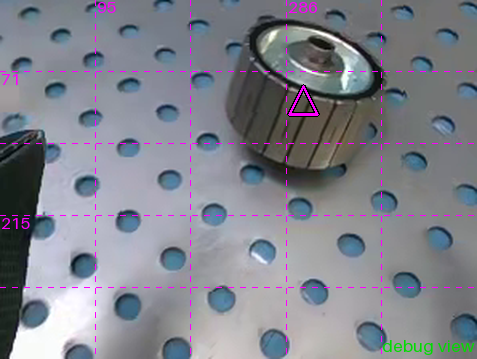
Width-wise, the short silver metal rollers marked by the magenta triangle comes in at 3.6 cm.
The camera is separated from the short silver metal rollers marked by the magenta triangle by 15.3 cm.
